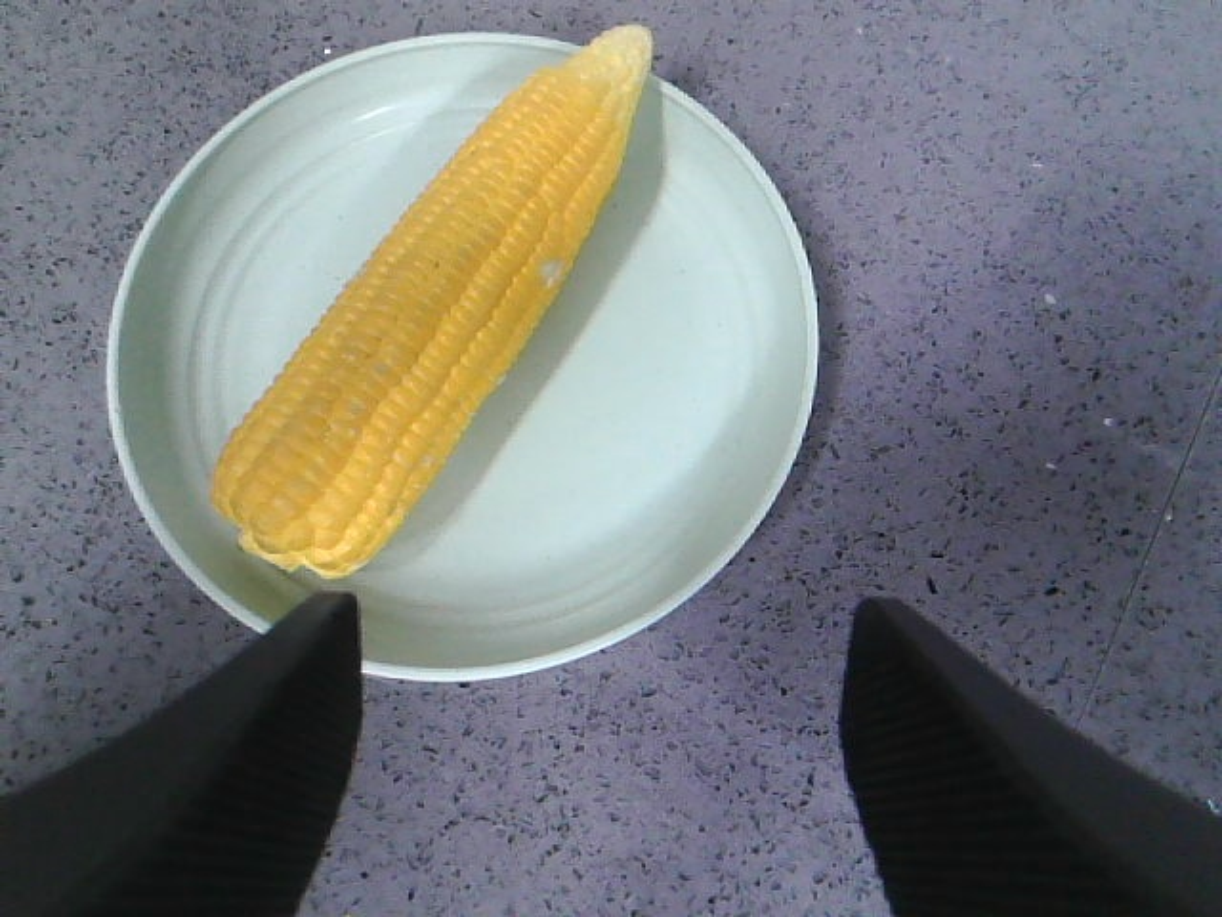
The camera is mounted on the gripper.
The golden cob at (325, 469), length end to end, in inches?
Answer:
7.0 in
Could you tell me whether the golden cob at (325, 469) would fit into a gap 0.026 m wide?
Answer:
no
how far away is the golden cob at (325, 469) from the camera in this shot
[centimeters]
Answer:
22.5 cm
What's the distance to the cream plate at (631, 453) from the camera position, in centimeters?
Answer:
27.3 cm
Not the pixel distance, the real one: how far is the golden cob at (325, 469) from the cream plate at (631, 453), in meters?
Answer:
0.088 m
